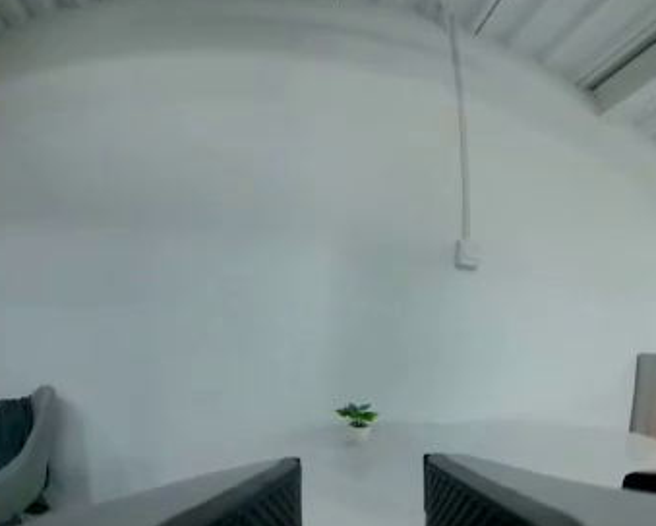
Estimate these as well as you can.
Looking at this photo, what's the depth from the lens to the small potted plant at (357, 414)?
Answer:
25.3 inches.
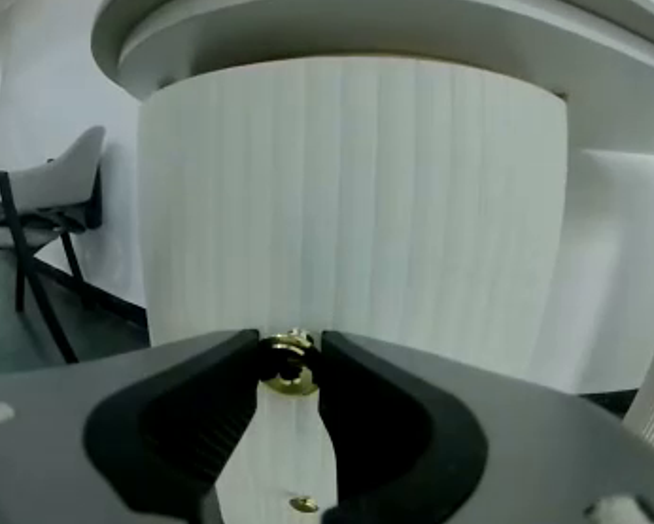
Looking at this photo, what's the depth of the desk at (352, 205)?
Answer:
4.2 inches.
